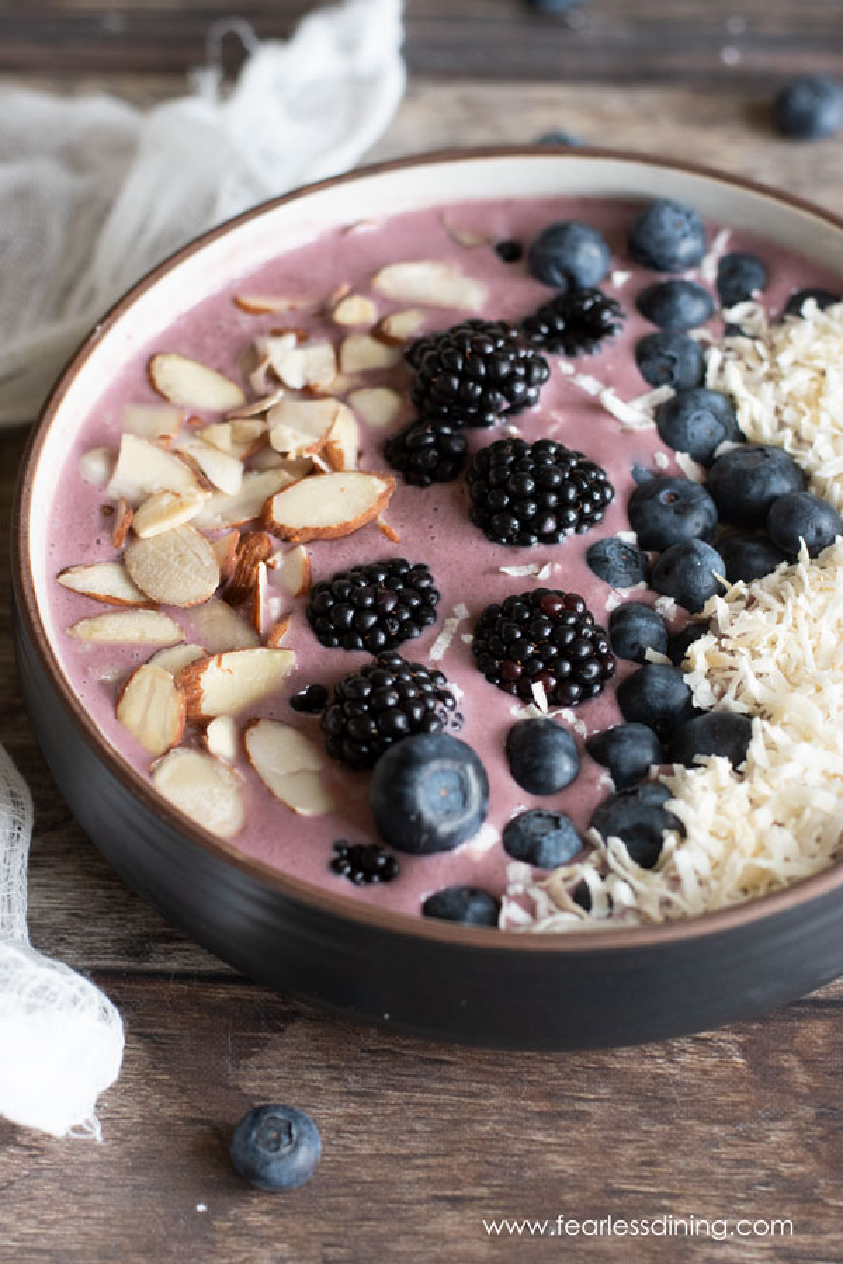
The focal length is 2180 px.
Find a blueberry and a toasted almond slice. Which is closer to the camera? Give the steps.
Blueberry: pixel (429, 794), depth ≈ 29.8 cm
Toasted almond slice: pixel (328, 504), depth ≈ 33.9 cm
Depths: 29.8 < 33.9
Closer to the camera: blueberry
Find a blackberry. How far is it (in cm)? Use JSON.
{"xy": [534, 492], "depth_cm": 33.2}
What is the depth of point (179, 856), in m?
0.299
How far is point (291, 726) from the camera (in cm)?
31.6
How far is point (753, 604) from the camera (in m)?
0.329
